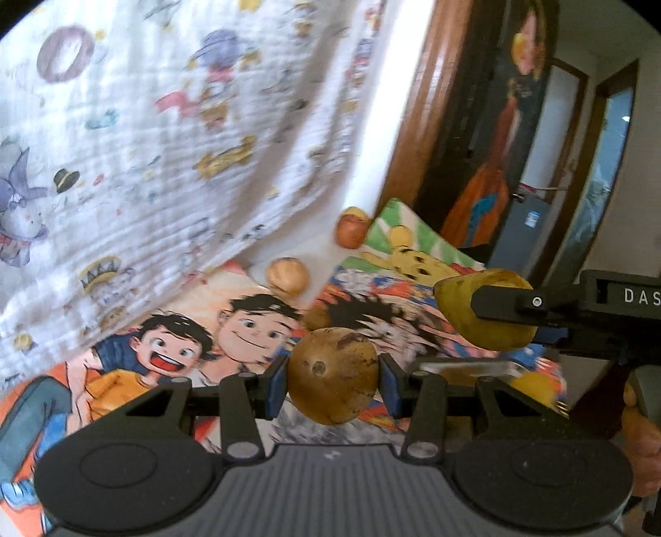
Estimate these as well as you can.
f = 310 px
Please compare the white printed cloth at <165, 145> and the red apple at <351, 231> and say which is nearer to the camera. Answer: the white printed cloth
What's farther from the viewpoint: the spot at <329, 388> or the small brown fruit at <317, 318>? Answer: The small brown fruit at <317, 318> sits farther back.
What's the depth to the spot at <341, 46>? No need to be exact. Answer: The camera is 32 cm from the spot at <341, 46>.
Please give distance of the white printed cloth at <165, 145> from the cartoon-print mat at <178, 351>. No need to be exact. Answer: About 18 cm.
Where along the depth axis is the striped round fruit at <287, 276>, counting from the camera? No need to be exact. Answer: Somewhere near 35 cm.
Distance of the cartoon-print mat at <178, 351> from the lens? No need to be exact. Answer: I'd estimate 25 cm.
